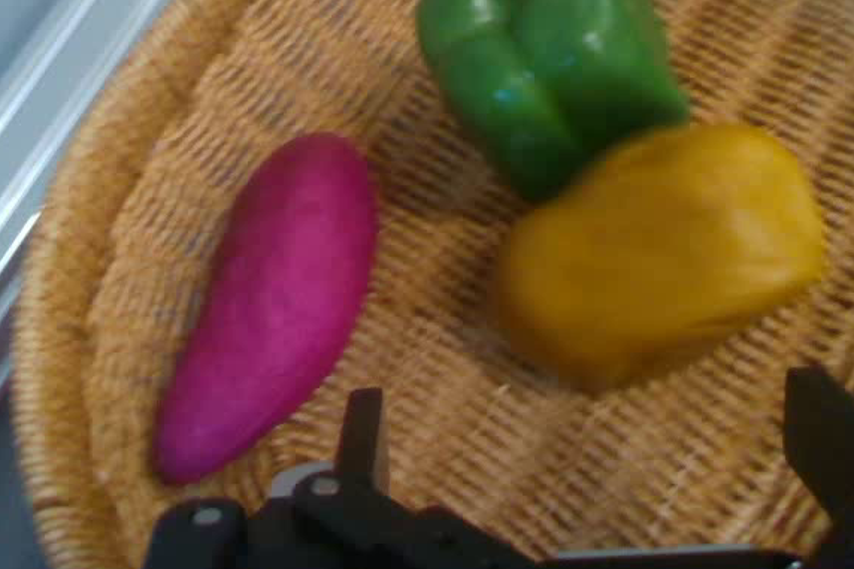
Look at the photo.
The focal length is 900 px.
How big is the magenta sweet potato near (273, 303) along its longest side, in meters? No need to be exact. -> About 0.10 m
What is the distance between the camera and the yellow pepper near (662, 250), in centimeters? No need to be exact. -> About 23 cm
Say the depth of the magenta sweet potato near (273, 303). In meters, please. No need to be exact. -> About 0.25 m
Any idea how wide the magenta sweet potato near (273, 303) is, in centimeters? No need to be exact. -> About 4 cm
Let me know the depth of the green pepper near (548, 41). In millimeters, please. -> About 233 mm
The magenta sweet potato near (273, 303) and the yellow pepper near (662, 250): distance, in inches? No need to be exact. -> About 4 in
